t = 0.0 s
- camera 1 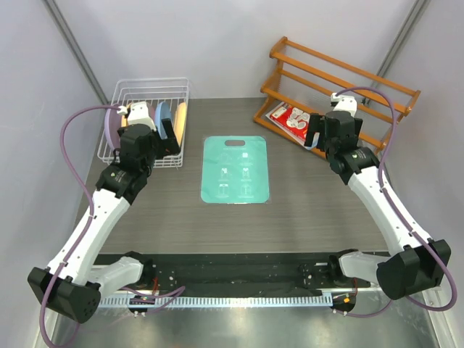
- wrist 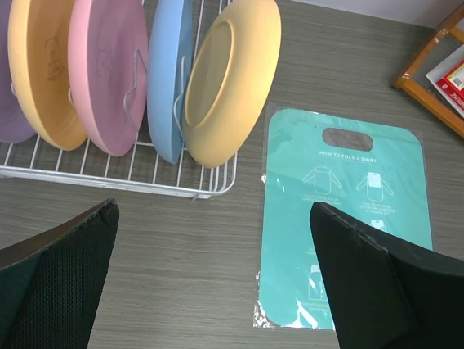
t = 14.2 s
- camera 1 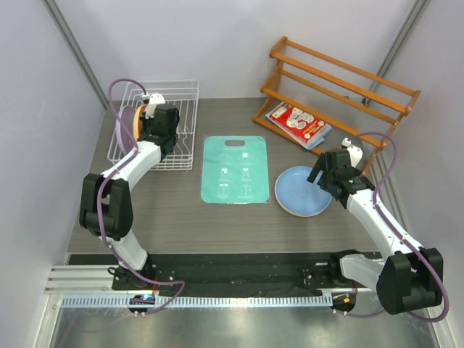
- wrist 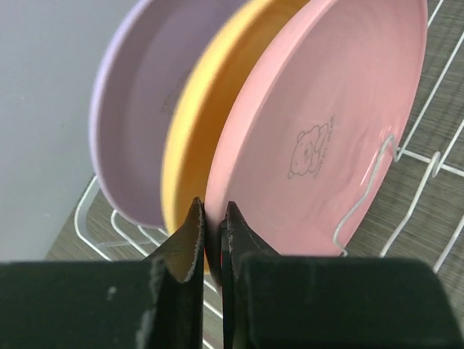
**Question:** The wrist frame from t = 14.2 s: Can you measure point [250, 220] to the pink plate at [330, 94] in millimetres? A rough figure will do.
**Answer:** 81 mm.

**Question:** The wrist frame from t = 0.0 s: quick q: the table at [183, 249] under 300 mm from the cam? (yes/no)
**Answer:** No.

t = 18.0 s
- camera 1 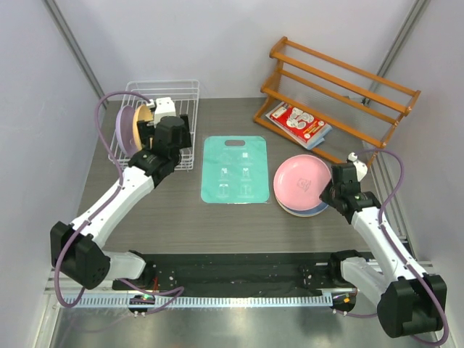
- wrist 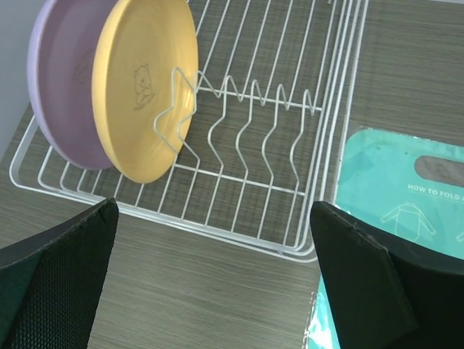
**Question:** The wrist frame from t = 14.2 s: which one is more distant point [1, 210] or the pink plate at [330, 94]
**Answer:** Point [1, 210].

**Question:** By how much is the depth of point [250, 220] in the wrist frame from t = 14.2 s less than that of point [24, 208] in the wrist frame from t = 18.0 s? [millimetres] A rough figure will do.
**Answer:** 247 mm.

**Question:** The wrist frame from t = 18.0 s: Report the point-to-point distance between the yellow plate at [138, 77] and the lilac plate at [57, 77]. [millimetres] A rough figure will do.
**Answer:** 74 mm.

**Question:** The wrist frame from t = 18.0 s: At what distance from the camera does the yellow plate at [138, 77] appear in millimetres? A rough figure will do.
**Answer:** 316 mm.

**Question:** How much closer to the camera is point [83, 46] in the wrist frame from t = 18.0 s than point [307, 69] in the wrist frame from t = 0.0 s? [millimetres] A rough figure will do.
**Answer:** 215 mm.

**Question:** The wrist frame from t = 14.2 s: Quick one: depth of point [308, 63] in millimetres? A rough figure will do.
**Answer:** 148 mm.

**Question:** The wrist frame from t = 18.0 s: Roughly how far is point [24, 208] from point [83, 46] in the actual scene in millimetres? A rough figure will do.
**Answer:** 240 mm.

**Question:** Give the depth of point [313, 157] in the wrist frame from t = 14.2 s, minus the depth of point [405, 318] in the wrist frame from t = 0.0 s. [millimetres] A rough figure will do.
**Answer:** 111 mm.

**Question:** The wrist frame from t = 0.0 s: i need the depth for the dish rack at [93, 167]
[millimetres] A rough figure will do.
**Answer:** 413 mm.

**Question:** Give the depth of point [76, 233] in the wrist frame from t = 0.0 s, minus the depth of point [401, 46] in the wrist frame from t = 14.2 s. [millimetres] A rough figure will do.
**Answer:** -84 mm.

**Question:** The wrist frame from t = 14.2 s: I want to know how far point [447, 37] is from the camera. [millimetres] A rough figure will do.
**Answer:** 297 mm.

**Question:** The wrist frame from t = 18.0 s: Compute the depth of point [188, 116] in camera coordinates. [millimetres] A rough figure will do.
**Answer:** 404 mm.

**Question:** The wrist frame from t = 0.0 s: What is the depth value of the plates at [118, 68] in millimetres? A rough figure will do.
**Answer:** 339 mm.

